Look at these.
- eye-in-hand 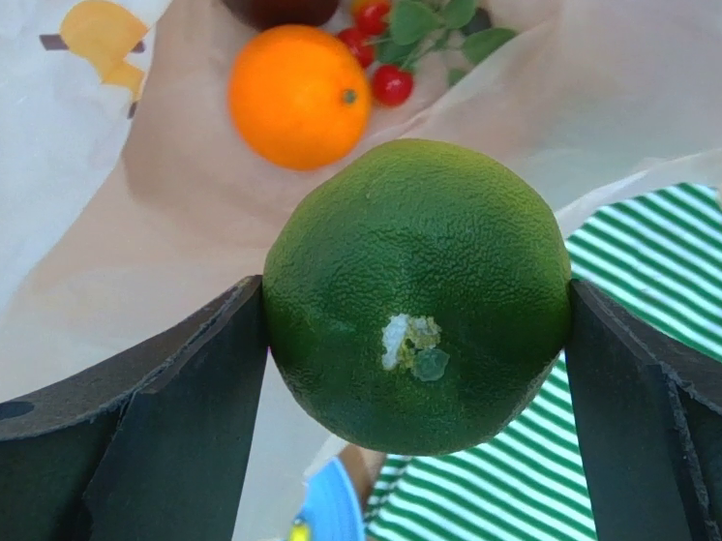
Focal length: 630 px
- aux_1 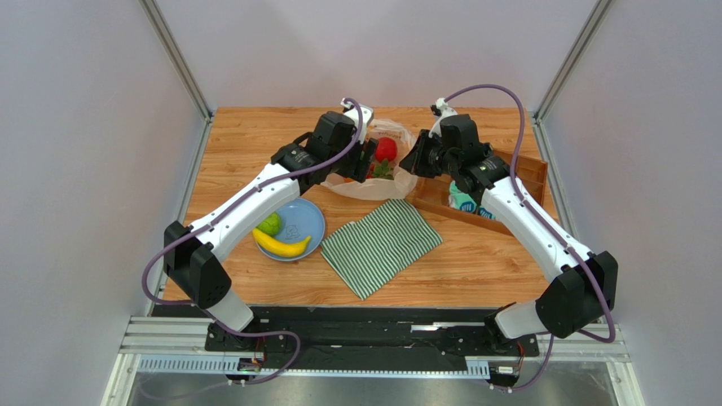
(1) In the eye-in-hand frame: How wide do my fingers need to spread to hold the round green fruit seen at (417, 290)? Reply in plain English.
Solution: Close to 0.06 m.
